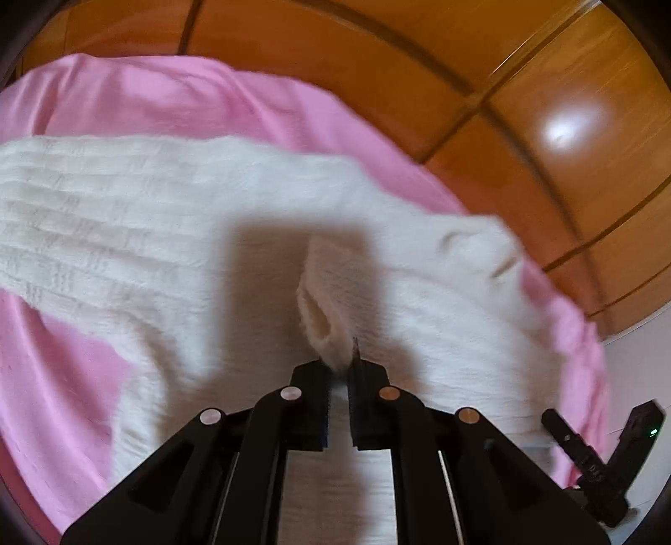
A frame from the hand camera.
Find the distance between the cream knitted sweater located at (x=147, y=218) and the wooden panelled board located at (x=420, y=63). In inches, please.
approximately 12 inches
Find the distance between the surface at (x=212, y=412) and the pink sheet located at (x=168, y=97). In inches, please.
approximately 10 inches
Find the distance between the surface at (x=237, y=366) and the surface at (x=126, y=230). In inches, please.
approximately 4 inches
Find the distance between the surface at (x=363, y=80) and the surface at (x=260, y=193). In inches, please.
approximately 9 inches
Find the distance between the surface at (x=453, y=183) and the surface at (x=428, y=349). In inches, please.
approximately 11 inches
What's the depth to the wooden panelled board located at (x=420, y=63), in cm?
approximately 20 centimeters
